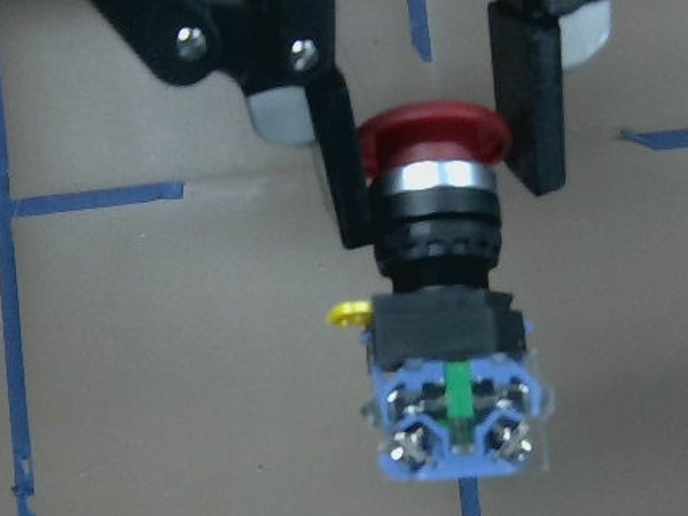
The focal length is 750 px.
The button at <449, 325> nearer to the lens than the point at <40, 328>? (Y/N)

Y.

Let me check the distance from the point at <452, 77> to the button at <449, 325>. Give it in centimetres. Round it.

26 centimetres.

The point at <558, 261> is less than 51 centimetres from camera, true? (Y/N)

Y.

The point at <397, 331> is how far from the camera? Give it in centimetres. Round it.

18 centimetres.

